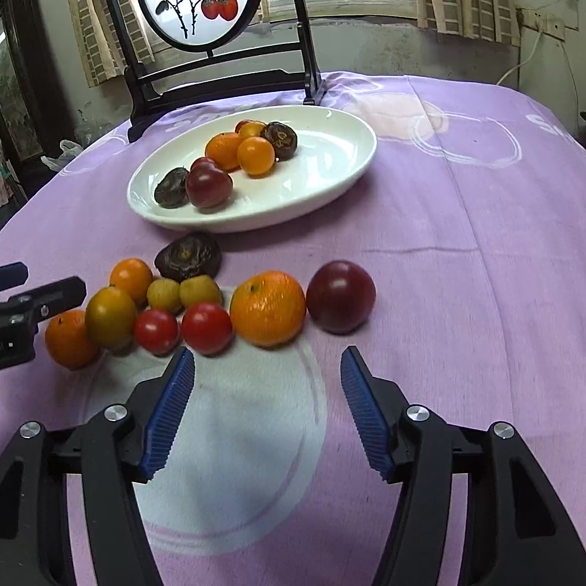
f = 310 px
To fit around the dark red plum at (x=341, y=296), the fingers should spread 37mm.
In reality, the red tomato at (x=207, y=328) is 30mm wide.
The actual distance between the white plate at (x=317, y=168) and the orange at (x=70, y=337) is close to 258mm.
